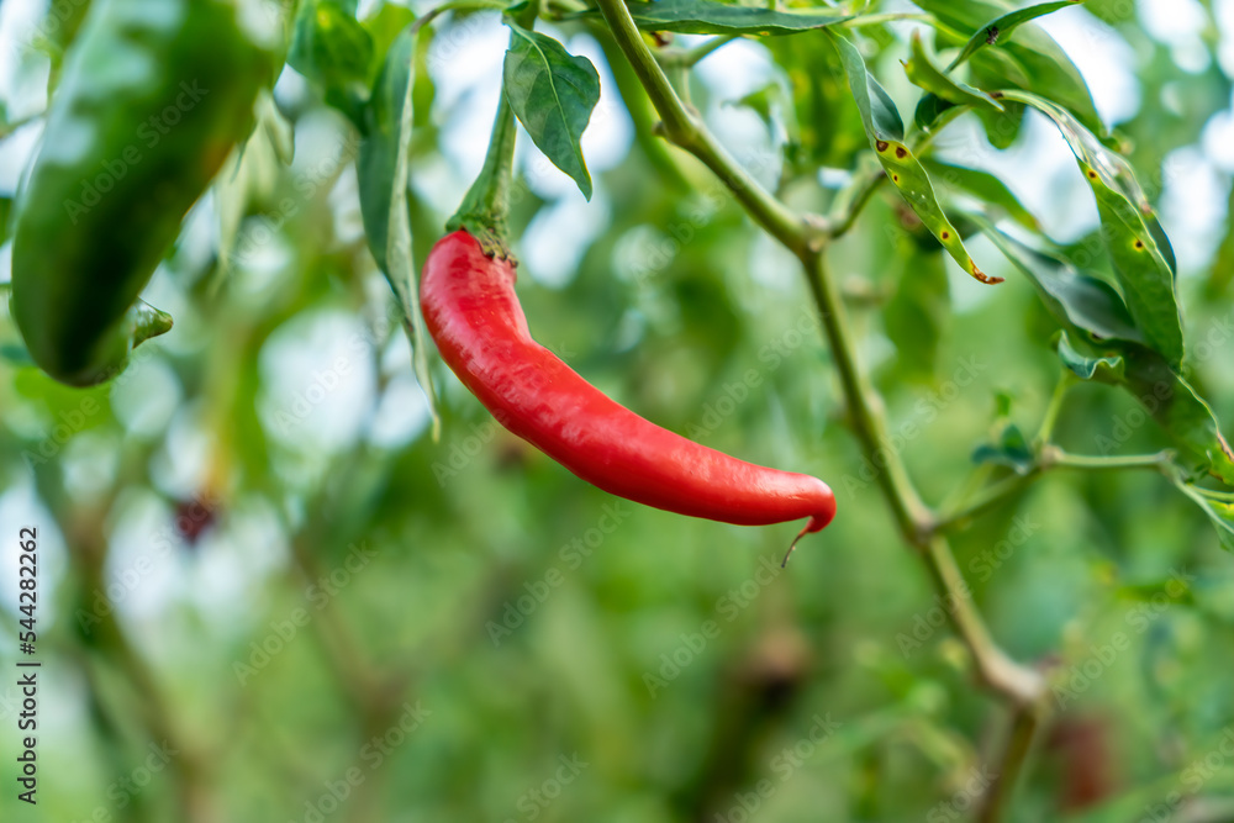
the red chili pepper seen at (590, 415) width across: 1.4 cm
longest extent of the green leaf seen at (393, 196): 7.7 cm
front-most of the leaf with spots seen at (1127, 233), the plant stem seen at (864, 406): The leaf with spots
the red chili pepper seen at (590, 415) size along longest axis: 7.8 cm
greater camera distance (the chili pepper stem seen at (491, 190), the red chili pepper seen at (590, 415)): The chili pepper stem
